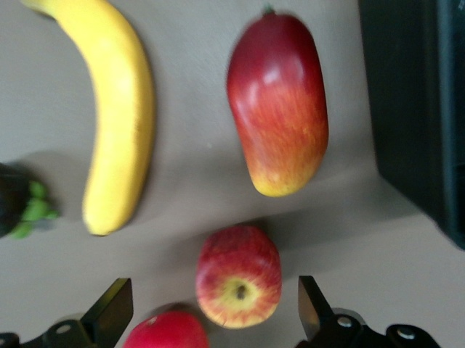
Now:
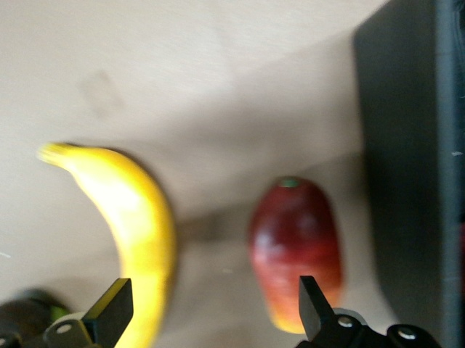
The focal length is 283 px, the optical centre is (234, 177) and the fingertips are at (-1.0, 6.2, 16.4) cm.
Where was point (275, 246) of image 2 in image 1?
[251, 87]
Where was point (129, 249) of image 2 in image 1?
[104, 86]
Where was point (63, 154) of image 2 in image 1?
out of view
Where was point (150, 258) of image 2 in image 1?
[125, 97]
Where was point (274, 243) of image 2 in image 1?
[251, 84]
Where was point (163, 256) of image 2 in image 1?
[139, 99]
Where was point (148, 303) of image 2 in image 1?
[121, 150]
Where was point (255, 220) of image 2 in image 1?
[233, 60]
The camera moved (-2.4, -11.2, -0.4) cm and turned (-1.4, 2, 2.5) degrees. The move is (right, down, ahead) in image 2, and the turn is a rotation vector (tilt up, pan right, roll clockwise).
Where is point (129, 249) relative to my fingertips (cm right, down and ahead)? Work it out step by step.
Same point in image 1: (104, 86)
Lens distortion: small
Without the rotation = (104, 86) rotated by (1.4, -2, -2.5) degrees = (87, 83)
Shift in y = 83 - 249 = -166 px
Pixels from centre = 83 - 177 = -94 px
Depth = (focal length * move down - pixels from centre * move ahead) / shift = (283 * (-11.2) - (-94) * (-0.4)) / (-166) = (-3169.6 - 37.6) / (-166) = -3207.2 / (-166) = 19.3 cm
Right of the camera = (x - centre x) * depth / focal length = (129 - 234) * 19.3 / 283 = -7.2 cm
Down from the camera = (y - centre y) * depth / focal length = (249 - 177) * 19.3 / 283 = 4.9 cm
Offset = (right, down, depth) - fingertips = (-7.2, 4.9, 19.3) - (-1.0, 6.2, 16.4) = (-6.2, -1.3, 2.9) cm
Between the fingers? no
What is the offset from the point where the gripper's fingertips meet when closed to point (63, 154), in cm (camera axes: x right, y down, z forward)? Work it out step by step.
Same point in image 1: out of view, so can't triangulate
Estimated depth ≈ 19.7 cm
Right of the camera ≈ -12.1 cm
Down from the camera ≈ -1.6 cm
Offset = (right, down, depth) - fingertips = (-12.1, -1.6, 19.7) - (-1.0, 6.2, 16.4) = (-11.1, -7.8, 3.3) cm
Between the fingers? no
